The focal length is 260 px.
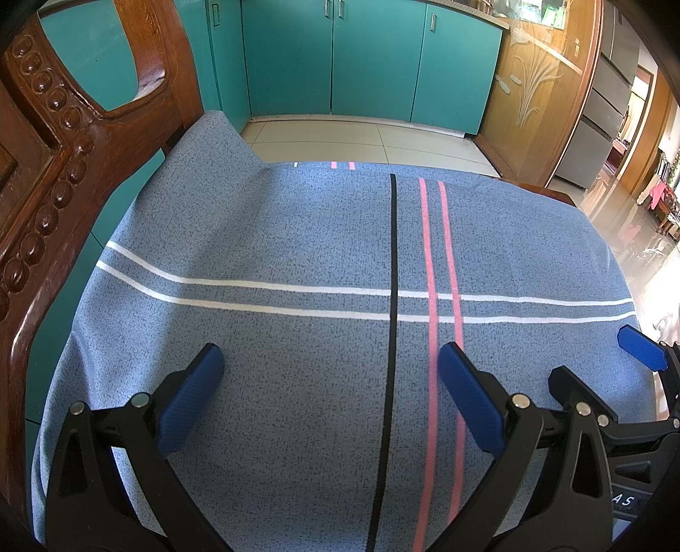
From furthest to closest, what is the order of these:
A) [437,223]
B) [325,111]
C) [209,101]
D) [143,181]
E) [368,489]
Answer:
[325,111]
[209,101]
[143,181]
[437,223]
[368,489]

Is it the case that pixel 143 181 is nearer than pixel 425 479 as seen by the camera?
No

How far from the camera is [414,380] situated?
4.17 inches

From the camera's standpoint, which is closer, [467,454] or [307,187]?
[467,454]

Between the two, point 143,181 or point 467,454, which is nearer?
point 467,454

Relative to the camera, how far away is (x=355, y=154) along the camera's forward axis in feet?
3.39

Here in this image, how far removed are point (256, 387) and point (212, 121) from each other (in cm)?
16.9

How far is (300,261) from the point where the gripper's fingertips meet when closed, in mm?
45

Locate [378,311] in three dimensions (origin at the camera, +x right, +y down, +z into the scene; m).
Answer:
(0.024, 0.019, 0.126)

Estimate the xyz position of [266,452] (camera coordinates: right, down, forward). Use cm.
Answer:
(-2.6, 7.4, 8.7)

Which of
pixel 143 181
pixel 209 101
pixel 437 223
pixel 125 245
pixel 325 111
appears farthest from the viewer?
pixel 325 111

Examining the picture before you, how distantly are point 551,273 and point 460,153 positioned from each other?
4.179 ft

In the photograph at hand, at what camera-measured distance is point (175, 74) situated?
0.12m

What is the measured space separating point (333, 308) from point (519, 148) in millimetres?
1295

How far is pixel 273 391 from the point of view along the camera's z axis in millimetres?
103

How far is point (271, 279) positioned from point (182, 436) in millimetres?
90

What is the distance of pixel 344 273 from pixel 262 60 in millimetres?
1329

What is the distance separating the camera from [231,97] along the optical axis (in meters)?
0.89

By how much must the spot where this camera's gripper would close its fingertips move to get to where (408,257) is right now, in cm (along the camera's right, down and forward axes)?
(4.5, -4.3, 1.4)

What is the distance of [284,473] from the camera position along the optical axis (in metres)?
0.08

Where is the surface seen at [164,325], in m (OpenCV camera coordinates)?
(-0.088, 0.028, 0.118)

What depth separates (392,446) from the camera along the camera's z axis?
0.293ft

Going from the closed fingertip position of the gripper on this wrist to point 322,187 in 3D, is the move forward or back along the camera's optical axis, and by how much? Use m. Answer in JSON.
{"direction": "forward", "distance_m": 0.045}

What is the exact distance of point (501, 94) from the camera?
2.920ft

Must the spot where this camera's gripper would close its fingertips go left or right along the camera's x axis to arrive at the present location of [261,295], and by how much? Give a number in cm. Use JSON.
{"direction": "left", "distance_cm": 3.5}

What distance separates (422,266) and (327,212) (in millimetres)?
68

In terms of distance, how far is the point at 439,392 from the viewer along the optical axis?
10.2 cm
